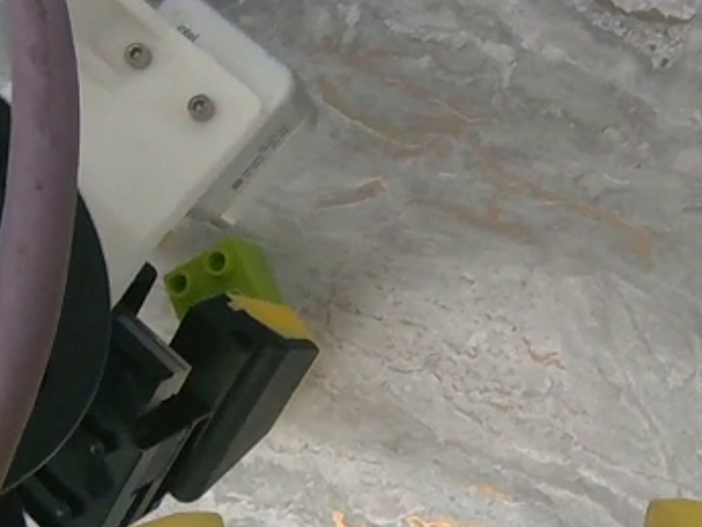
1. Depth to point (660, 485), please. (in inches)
~9.5 inches
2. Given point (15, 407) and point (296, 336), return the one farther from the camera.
point (296, 336)
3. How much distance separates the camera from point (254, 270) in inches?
~11.4 inches
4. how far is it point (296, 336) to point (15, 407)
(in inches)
~6.3 inches
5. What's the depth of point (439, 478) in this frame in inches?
~10.4 inches
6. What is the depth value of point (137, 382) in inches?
~7.4 inches
